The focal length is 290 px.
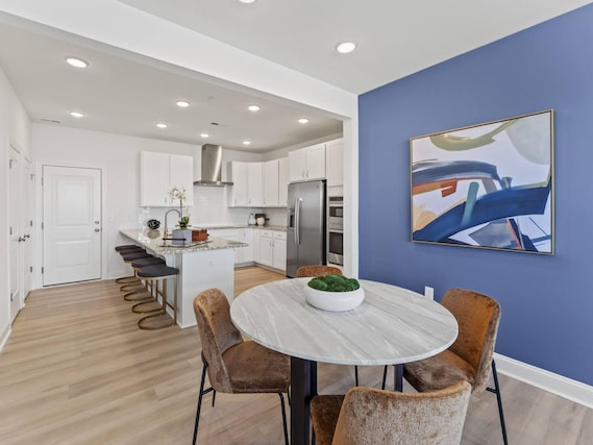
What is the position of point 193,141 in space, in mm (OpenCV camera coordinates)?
(-2024, -1586, 5671)

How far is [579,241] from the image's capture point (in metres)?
2.08

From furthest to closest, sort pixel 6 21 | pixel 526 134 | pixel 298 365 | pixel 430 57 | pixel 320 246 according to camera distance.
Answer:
pixel 320 246, pixel 430 57, pixel 526 134, pixel 6 21, pixel 298 365

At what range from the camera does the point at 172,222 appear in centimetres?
582

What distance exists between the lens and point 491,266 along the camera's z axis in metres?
2.47

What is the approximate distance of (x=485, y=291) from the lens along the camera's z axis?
252cm

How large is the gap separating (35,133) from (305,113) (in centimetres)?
417

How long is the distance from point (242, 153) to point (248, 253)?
7.46 feet

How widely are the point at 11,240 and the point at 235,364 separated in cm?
320

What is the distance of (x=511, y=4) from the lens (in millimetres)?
1990

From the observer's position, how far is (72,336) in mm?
2851

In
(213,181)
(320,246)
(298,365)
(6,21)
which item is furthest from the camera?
(213,181)

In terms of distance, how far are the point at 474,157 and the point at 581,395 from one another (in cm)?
180

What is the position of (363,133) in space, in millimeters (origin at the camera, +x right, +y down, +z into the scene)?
(749, -1003, 3380)

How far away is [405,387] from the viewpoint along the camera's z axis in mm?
2285

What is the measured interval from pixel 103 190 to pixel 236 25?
4119 millimetres

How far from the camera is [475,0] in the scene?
1.93 m

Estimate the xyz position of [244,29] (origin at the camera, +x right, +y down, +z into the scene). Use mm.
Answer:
(-391, -1431, 2174)

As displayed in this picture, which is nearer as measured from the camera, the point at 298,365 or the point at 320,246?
the point at 298,365

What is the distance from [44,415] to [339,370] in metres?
2.02

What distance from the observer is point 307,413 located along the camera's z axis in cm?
131

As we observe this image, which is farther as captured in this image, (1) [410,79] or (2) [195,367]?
(1) [410,79]
